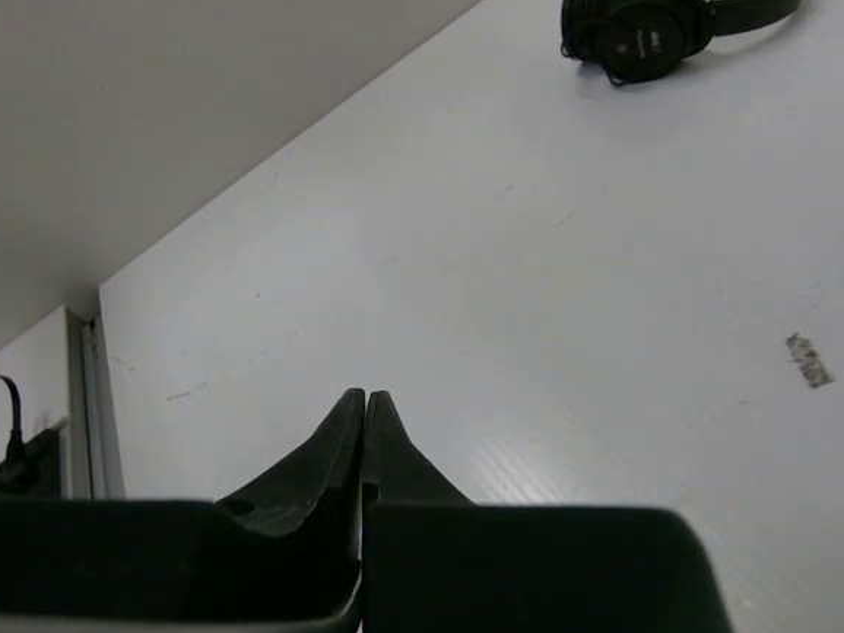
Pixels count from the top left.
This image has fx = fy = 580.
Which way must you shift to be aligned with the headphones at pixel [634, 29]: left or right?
right
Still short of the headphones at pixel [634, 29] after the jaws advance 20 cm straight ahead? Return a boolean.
true
